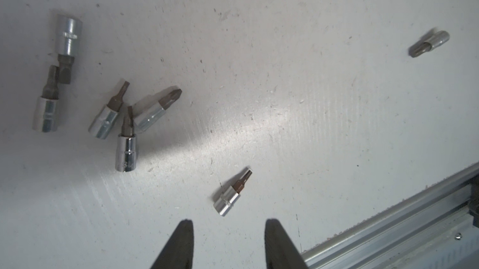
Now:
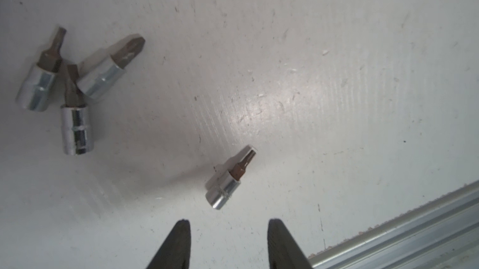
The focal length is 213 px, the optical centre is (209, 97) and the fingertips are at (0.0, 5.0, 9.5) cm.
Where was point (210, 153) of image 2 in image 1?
[218, 172]
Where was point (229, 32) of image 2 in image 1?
[237, 86]
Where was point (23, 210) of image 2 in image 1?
[71, 216]
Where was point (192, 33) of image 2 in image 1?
[212, 86]
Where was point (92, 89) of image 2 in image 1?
[143, 124]
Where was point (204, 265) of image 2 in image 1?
[206, 266]
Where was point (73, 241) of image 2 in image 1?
[104, 244]
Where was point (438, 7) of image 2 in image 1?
[374, 74]
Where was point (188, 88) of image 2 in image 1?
[206, 123]
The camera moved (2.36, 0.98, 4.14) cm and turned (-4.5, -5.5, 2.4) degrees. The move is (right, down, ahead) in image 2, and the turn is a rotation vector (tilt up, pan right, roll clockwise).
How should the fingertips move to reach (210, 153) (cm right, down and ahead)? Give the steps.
Same point in image 1: (218, 172)
Lens distortion: small
With the camera's turn undone = (218, 172) rotated by (4.5, 5.5, -2.4) degrees = (241, 153)
Disparity in x = 241 - 210 = 31 px
Pixels from centre = 241 - 209 = 32 px
Depth = (focal length × move right - pixels from centre × move ahead) / disparity = (213 × 2.36 - 32 × 4.14) / 31 = (502.68 - 132.48) / 31 = 370.2 / 31 = 11.9 cm
Right of the camera ≈ 0.1 cm
Down from the camera ≈ 3.0 cm
From the fingertips = (right, down, depth) - fingertips = (0.1, 3.0, 11.9) - (0.0, 5.0, 9.5) = (0.1, -2.0, 2.4) cm
Between the fingers? no
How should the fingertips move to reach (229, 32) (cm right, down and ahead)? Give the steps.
Same point in image 1: (237, 86)
Lens distortion: small, but non-square pixels can throw off triangulation
Depth ≈ 10.4 cm
Right of the camera ≈ 1.0 cm
Down from the camera ≈ -3.0 cm
From the fingertips = (right, down, depth) - fingertips = (1.0, -3.0, 10.4) - (0.0, 5.0, 9.5) = (1.0, -8.0, 0.9) cm
Between the fingers? no
